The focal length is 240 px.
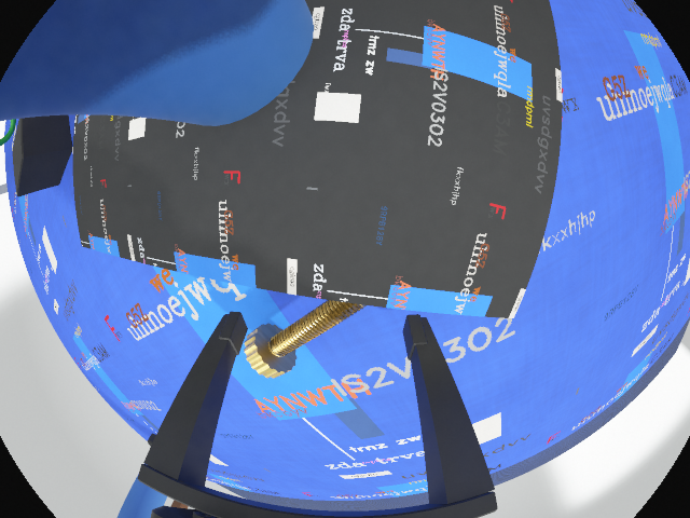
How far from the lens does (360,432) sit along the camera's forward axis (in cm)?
13.9

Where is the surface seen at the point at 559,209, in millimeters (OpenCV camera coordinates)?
(95, -22, 75)

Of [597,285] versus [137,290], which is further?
[137,290]

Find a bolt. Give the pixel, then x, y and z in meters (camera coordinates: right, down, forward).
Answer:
(300,332), at (-0.017, 0.028, 0.088)

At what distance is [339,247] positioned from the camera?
61mm

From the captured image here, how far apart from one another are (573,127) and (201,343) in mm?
225

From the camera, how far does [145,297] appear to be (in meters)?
0.115

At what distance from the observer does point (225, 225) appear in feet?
0.203

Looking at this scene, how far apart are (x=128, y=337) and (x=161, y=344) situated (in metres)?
0.049

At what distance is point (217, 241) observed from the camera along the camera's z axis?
0.210 ft

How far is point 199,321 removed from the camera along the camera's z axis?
0.375 feet

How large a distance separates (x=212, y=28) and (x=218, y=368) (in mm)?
87

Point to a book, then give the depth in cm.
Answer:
(354,165), 5.4 cm

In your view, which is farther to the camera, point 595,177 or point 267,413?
point 267,413

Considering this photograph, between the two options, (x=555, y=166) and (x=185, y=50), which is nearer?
(x=185, y=50)

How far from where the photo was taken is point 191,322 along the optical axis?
116 millimetres

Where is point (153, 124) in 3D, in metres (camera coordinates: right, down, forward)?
(-0.062, -0.043, 0.052)

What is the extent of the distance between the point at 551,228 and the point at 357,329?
0.101 m

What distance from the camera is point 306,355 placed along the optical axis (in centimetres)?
11.4
